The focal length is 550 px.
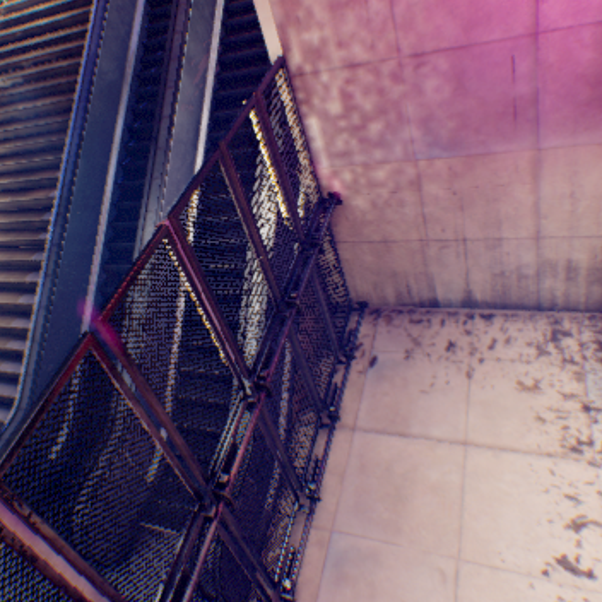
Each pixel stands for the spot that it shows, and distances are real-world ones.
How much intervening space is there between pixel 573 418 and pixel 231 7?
355 inches

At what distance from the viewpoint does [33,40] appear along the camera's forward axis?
11551 millimetres

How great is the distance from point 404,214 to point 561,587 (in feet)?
16.2

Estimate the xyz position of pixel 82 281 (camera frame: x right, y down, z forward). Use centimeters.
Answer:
(-396, -38, 948)

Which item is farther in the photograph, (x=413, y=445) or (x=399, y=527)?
(x=413, y=445)

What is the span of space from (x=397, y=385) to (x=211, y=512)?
14.4 feet

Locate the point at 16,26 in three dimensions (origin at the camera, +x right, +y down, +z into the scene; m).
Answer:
(-6.94, -6.70, 11.91)

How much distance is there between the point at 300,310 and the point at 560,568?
3.99 meters

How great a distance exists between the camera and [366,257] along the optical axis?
947 cm

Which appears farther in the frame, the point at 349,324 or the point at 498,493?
the point at 349,324

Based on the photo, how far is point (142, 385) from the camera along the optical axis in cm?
446

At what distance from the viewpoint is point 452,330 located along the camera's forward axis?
9.49 metres

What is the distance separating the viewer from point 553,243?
8.37m

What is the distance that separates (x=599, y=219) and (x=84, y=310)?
26.9 ft

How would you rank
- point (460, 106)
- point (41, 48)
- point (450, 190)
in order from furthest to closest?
1. point (41, 48)
2. point (450, 190)
3. point (460, 106)

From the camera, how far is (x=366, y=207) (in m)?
8.70

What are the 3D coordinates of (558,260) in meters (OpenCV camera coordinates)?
(3.70, -0.66, 8.57)

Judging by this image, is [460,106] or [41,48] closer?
[460,106]

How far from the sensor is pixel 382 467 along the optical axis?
8.08 meters

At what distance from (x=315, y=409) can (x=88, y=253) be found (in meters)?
4.87

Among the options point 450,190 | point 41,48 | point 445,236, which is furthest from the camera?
point 41,48

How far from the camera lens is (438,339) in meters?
9.42

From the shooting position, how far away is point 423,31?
6.56 m
